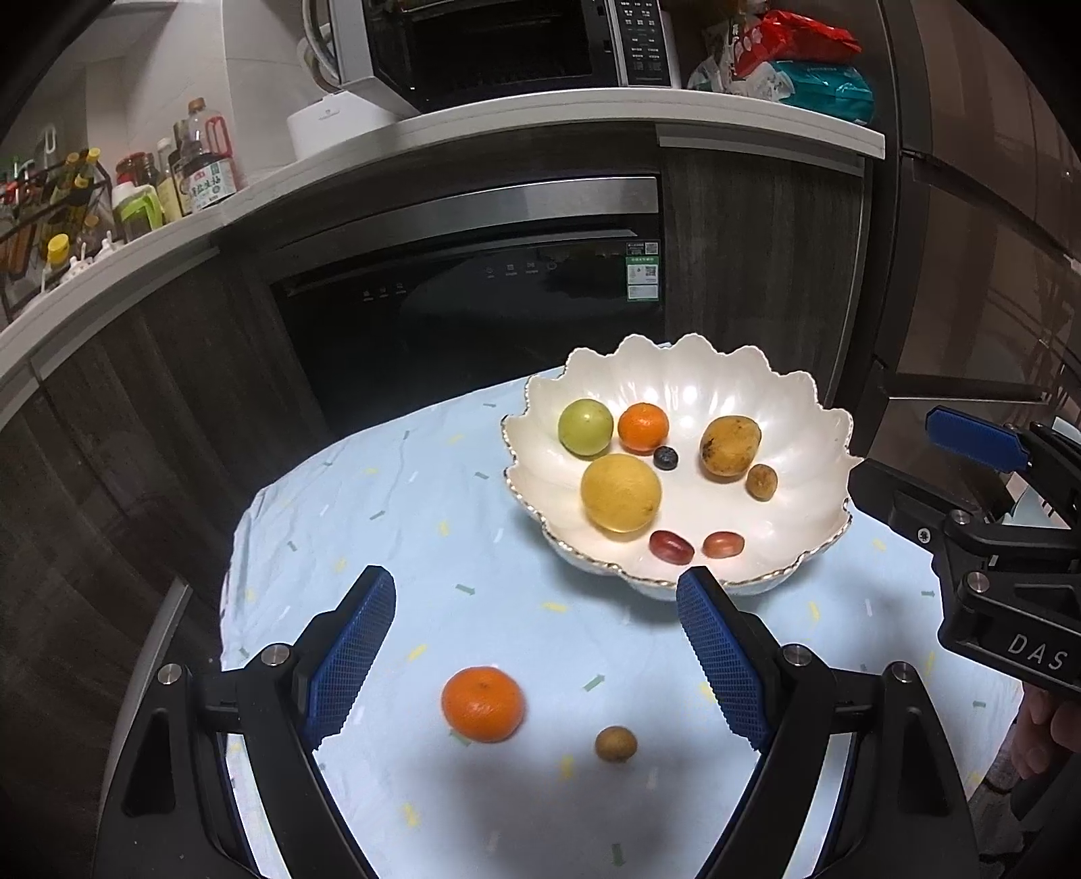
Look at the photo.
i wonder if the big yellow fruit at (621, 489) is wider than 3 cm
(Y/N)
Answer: Y
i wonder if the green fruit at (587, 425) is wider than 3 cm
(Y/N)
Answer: Y
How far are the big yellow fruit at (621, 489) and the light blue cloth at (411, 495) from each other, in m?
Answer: roughly 0.20 m
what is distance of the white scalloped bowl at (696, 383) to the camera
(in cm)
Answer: roughly 39 cm
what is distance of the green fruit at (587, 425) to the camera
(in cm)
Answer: roughly 34 cm
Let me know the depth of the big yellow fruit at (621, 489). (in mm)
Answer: roughly 273 mm
